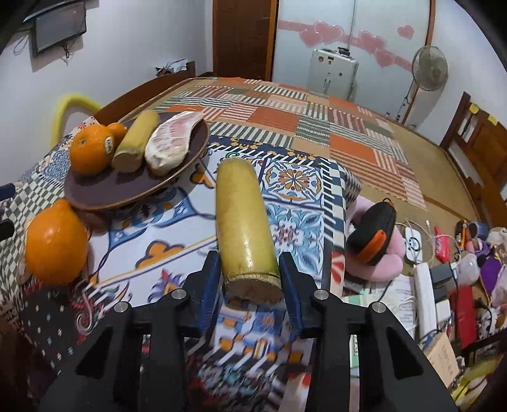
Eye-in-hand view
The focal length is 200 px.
Query: If things can only be pushed leftward in the camera's view, which of the big orange near (92, 148) or the yellow peel cylinder near (243, 234) should be pushed to widen the gap between them?
Result: the big orange
Query: Say someone nudges the big orange near (92, 148) straight away from the middle of the picture. Would it slide right or left?
Result: left
